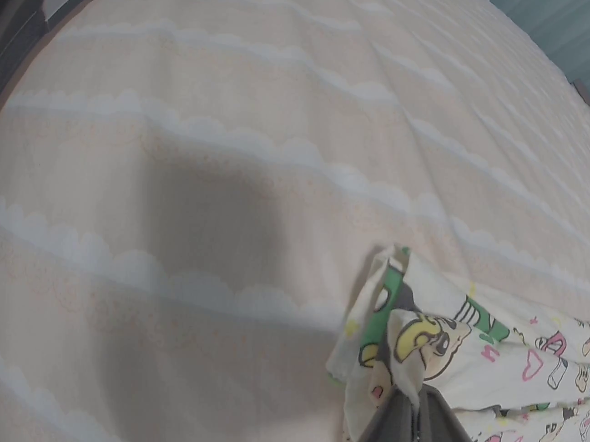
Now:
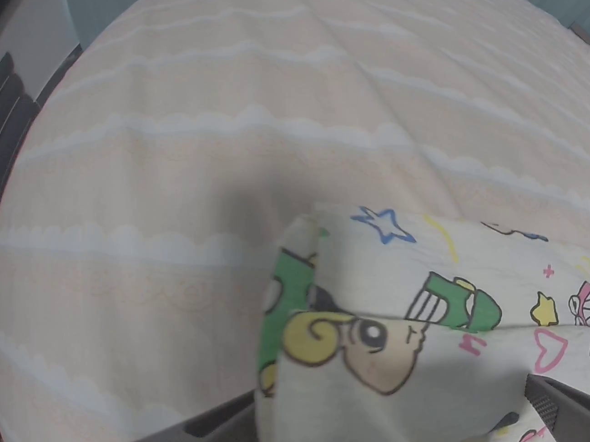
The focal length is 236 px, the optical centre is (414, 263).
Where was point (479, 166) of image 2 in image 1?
[491, 240]
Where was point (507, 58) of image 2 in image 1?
[522, 122]
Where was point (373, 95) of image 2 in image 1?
[415, 154]
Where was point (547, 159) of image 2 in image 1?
[540, 233]
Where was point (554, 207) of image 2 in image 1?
[539, 279]
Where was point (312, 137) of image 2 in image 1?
[359, 193]
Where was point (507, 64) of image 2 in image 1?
[522, 129]
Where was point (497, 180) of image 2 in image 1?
[502, 254]
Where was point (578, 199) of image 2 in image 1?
[558, 271]
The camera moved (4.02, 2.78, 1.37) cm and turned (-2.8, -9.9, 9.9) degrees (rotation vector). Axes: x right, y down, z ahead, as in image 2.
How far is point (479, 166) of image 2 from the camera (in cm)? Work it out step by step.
In image 1: (491, 240)
Lens distortion: too large to triangulate
Depth ≈ 15.1 cm
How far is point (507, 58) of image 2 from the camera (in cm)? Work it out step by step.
In image 1: (522, 122)
Lens distortion: too large to triangulate
Depth ≈ 23.6 cm
